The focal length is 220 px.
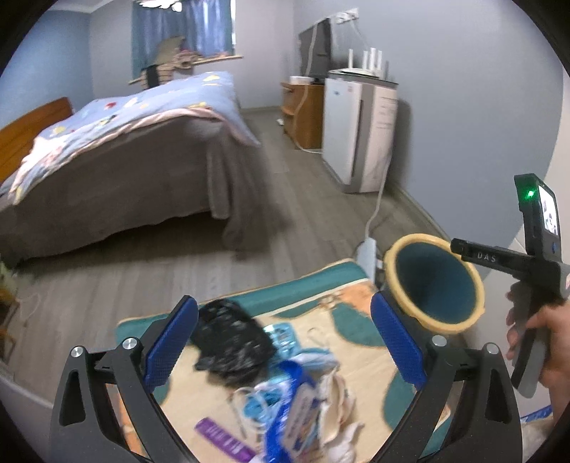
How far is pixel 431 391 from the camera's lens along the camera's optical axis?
0.04 meters

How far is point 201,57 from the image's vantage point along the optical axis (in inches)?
82.27

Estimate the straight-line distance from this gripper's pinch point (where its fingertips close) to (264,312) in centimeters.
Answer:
25.4

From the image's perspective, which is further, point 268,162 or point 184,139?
point 268,162

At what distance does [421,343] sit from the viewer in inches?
2.53

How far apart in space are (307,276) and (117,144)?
735 millimetres

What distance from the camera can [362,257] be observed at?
71.1cm

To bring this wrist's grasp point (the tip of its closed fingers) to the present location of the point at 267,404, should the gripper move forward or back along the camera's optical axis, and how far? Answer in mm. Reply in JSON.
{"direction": "forward", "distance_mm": 95}

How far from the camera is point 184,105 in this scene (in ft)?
1.82

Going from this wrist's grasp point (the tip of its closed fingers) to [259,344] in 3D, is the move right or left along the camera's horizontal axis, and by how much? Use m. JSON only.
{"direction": "left", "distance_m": 0.036}

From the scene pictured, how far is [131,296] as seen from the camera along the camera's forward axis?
629 mm

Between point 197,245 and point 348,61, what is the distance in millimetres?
1311

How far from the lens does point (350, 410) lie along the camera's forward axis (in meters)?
0.23

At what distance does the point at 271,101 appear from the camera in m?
2.76

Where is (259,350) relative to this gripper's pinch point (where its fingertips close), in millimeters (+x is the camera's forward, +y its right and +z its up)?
(147, -37, -127)

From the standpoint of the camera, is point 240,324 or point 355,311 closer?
point 240,324

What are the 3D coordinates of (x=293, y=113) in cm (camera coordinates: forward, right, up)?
(140.6, 5.6, 88.1)

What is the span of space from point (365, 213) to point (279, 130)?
4.655 ft

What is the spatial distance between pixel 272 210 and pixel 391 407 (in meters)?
0.88

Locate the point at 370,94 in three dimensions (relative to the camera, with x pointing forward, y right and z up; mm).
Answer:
(748, 362, 602)

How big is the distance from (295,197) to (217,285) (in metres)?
0.58

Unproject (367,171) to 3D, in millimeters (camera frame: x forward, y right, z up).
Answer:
(1015, 412, 321)

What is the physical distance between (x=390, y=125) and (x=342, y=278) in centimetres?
84.3

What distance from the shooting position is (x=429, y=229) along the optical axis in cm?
83.1

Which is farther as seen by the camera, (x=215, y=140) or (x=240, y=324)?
(x=215, y=140)

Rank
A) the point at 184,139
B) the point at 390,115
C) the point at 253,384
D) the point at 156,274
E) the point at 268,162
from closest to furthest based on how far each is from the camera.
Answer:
the point at 253,384
the point at 184,139
the point at 156,274
the point at 390,115
the point at 268,162

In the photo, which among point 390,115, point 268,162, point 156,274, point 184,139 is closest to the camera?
point 184,139
